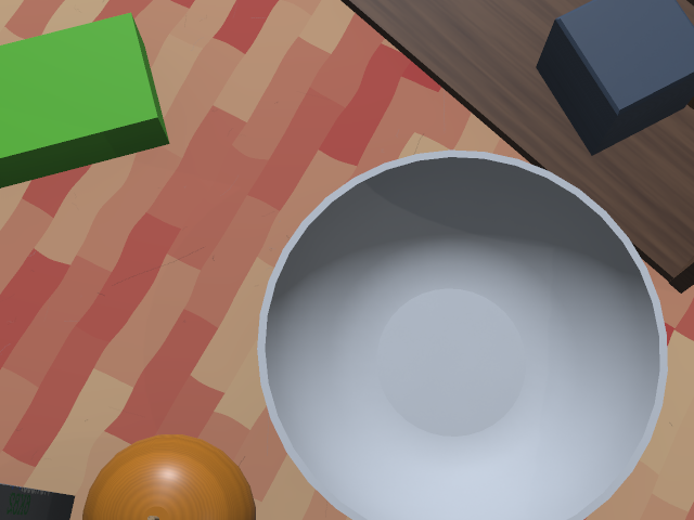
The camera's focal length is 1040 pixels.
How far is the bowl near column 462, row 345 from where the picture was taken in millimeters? In this image, the depth of the bowl near column 462, row 345 is roughly 445 mm.
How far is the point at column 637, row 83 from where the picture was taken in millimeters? In this image, the depth of the point at column 637, row 83 is roughly 420 mm.
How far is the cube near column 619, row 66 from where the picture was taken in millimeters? In this image, the depth of the cube near column 619, row 66 is roughly 422 mm.
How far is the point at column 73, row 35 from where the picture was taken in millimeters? In this image, the depth of the point at column 73, row 35 is roughly 453 mm.
